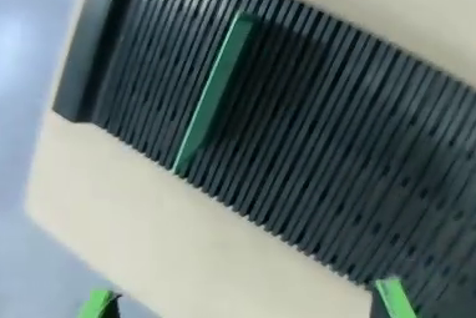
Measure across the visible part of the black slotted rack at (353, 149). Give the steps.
Real size ≈ 17.4 cm
Opposite edges: (274, 234), (383, 41)
Size in pixels = sqrt((383 - 274)^2 + (234 - 41)^2) = 222 px
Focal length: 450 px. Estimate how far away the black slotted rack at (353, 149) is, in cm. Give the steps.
Depth = focal length * real size / size in pixels = 450 * 17.4 / 222 = 35.3 cm
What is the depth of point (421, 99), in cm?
30.3
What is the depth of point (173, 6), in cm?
35.8
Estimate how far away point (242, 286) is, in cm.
40.4
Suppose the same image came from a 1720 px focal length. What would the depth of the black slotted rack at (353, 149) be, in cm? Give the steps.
Depth = focal length * real size / size in pixels = 1720 * 17.4 / 222 = 134.8 cm
